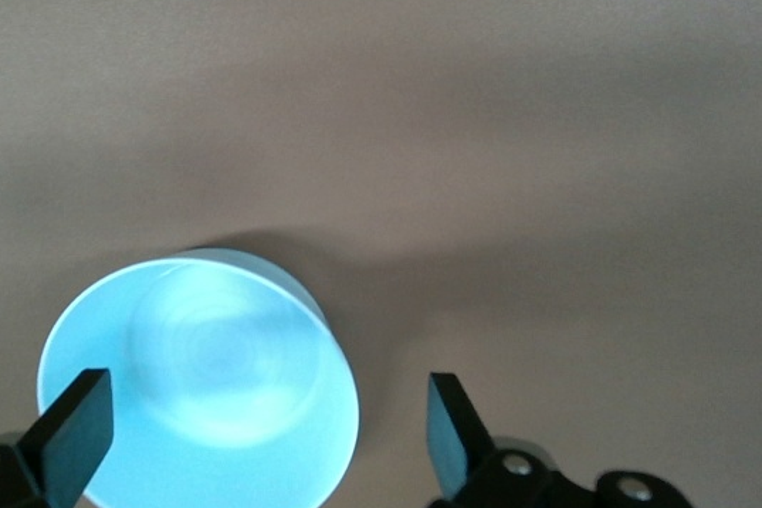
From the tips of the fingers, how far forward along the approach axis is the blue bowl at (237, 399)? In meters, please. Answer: 0.077
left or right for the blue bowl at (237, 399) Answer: left
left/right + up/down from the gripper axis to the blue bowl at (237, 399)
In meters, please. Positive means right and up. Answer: [-0.022, -0.046]
